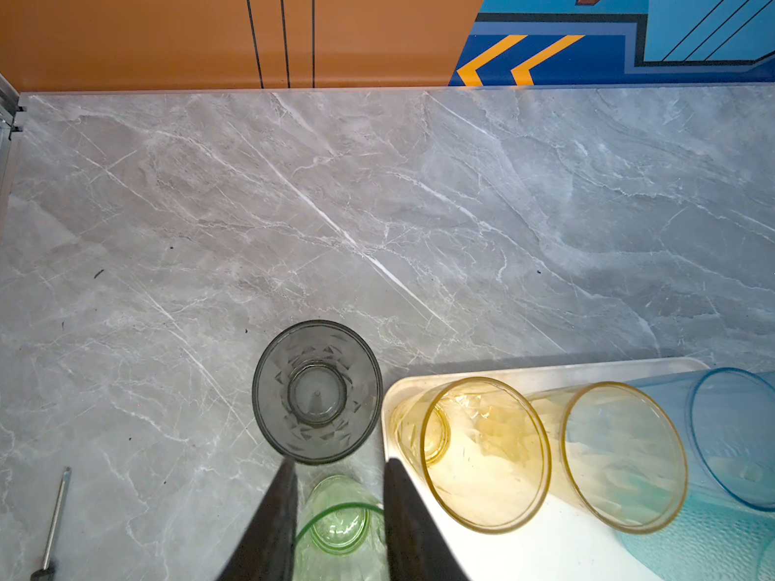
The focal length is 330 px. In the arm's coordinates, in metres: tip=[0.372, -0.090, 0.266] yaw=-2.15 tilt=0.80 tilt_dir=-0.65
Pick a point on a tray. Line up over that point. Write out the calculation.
Tray: pixel (565, 550)
Spot straight below the gripper: (323, 444)
Offset right in the picture ≈ 0.238 m
Offset up in the picture ≈ -0.099 m
Picture right, in the arm's axes = (cos(yaw), sin(yaw)) = (cos(-2.15), sin(-2.15)) = (-0.547, -0.837)
Picture up, in the arm's axes = (-sin(yaw), cos(yaw)) = (0.837, -0.547)
Move = offset right × picture right + offset up × picture up = 0.238 × (-0.547, -0.837) + (-0.099) × (0.837, -0.547) = (-0.213, -0.145) m
Goal = tip + move = (0.372, -0.090) + (-0.213, -0.145) = (0.159, -0.235) m
Distance to move = √((-0.213)² + (-0.145)²) = 0.258 m
Lined up to begin with (within 0.02 m)? 0.258 ≥ 0.02, so no
